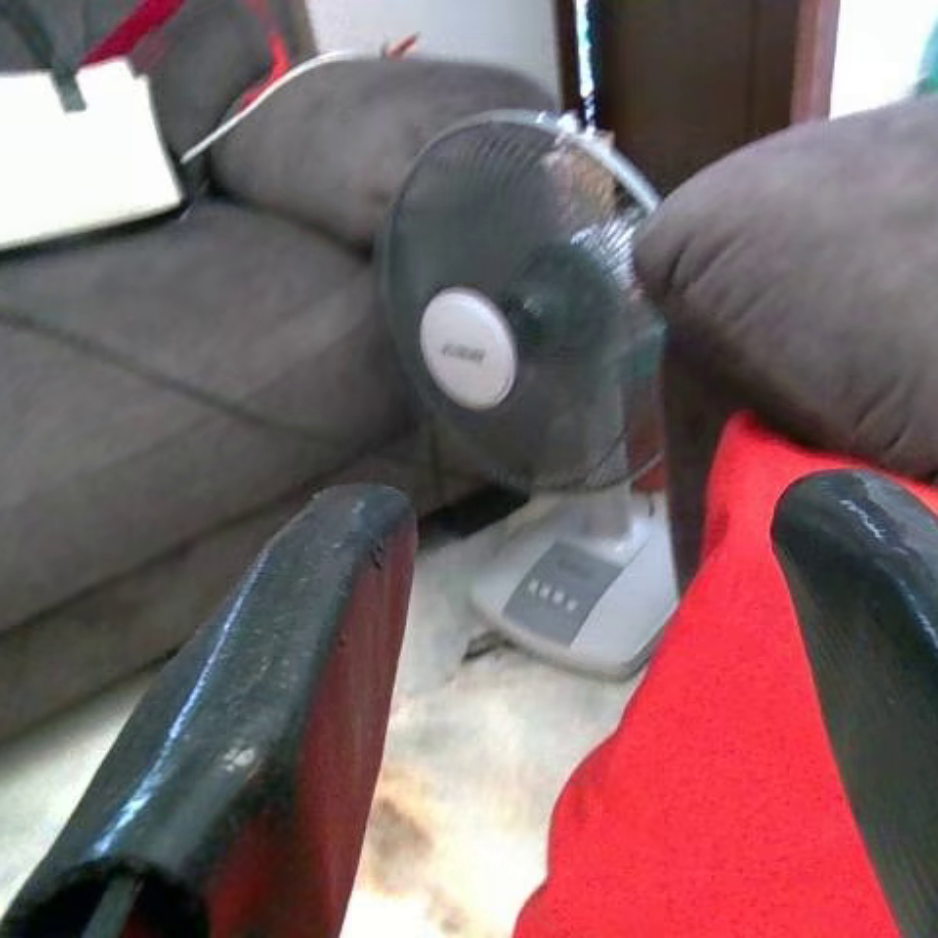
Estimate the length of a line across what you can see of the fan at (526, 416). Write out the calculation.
Real size ~ 55.3 cm
Endpoints: (511, 111), (539, 653)
Apparent size = sqrt((539 - 511)**2 + (653 - 111)**2) = 543 px
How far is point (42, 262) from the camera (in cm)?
80.9
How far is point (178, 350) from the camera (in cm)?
73.0
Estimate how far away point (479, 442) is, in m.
0.729
